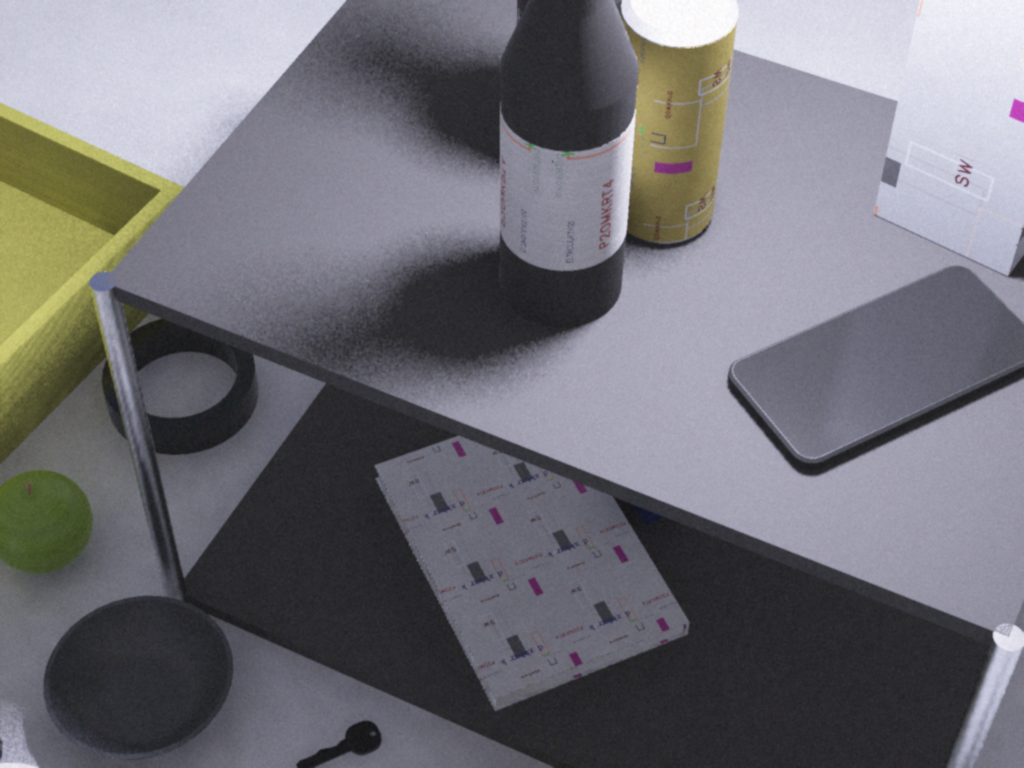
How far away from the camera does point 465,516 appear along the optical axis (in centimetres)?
115.1

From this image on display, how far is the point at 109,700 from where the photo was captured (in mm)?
1091

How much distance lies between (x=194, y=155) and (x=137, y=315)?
0.167 metres

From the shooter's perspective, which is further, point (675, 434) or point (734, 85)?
point (734, 85)

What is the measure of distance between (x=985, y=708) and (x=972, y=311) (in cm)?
19.3

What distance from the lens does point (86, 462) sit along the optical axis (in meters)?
1.207

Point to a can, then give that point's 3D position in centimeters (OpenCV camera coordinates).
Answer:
(678,112), at (7.7, -12.5, 87.0)

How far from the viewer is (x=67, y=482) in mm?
1134

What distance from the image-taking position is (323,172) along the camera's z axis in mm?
973

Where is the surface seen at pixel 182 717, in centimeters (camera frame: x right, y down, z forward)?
(-18.9, 19.2, 108.4)

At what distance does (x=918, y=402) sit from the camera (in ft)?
2.844

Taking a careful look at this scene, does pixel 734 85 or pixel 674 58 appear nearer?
pixel 674 58

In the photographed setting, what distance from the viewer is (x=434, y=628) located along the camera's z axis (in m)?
1.116

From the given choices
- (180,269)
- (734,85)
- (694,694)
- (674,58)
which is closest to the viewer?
(674,58)

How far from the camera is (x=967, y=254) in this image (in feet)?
3.068

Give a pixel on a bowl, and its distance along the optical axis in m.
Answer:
(138,677), 1.101 m

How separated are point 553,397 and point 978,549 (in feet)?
0.667

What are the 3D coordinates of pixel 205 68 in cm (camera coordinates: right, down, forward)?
(-23.6, -24.3, 145.1)

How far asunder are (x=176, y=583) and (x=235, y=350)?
0.186 metres
